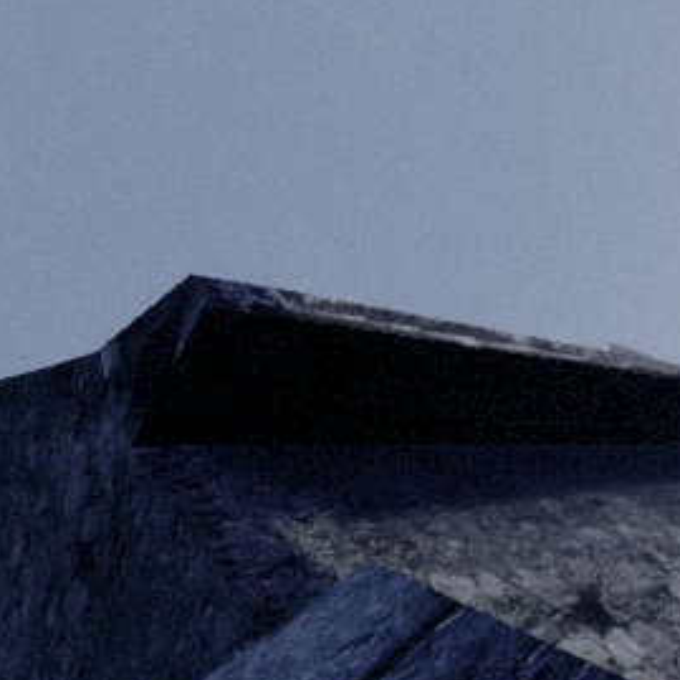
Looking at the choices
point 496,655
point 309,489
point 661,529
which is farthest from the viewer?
point 661,529

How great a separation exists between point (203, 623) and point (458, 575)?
987mm

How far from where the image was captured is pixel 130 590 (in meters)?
3.17

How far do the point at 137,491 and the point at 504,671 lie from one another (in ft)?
6.92

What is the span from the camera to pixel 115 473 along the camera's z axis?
331cm

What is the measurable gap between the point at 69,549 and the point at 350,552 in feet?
4.22

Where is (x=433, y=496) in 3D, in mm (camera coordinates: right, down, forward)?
(435, 730, 3649)

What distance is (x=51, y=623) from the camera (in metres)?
3.75

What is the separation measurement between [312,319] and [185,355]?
0.46 metres

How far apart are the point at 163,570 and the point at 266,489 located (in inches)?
19.3

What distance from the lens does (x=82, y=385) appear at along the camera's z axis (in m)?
3.57

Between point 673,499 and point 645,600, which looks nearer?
point 645,600

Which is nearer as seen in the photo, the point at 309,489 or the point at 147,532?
the point at 147,532

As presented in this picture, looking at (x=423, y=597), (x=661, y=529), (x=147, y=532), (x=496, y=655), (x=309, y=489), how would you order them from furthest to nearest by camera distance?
(x=661, y=529) > (x=309, y=489) > (x=147, y=532) > (x=423, y=597) > (x=496, y=655)

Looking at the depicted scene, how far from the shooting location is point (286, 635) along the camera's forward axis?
2.32m

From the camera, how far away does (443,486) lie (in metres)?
3.77

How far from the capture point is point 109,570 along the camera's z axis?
3312mm

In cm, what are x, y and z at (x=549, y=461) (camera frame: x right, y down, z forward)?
(122, 71, 452)

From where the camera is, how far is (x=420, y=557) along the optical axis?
315 cm

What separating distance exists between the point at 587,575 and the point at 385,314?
148 centimetres

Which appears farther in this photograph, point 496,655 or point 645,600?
point 645,600

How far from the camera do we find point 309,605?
8.17 feet

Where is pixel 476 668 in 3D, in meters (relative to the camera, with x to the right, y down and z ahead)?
(0.24, 0.59, 1.37)
